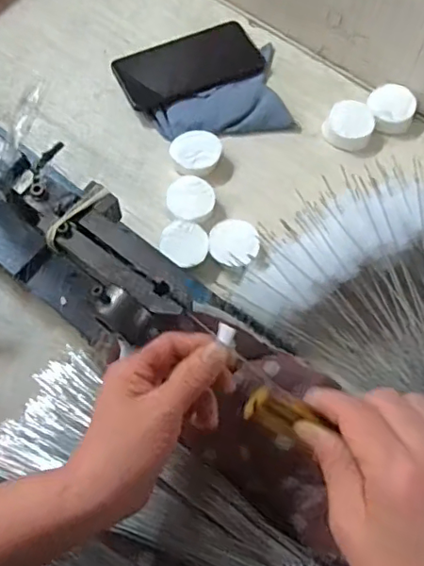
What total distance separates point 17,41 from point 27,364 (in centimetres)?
38.0

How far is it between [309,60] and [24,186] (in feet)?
1.287

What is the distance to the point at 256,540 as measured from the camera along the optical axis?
0.410 metres

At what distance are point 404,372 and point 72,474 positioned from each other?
11.69 inches

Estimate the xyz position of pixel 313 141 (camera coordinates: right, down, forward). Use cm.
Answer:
(10.6, -15.2, 57.9)

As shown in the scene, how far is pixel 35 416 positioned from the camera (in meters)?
0.471

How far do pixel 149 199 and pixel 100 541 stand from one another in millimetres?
307

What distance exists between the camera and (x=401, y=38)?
21.27 inches

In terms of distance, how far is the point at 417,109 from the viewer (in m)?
0.595

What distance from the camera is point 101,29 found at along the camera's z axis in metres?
0.620

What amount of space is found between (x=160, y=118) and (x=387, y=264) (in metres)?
0.277

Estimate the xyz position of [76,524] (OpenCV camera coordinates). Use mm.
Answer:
(-78, 136, 320)

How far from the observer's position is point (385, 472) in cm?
26.6

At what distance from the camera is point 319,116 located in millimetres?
589

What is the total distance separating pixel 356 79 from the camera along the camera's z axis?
0.612 meters

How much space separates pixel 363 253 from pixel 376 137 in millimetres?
191

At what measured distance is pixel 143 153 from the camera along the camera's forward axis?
0.572 m

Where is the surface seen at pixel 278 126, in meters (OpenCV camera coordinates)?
(0.069, -0.168, 0.580)
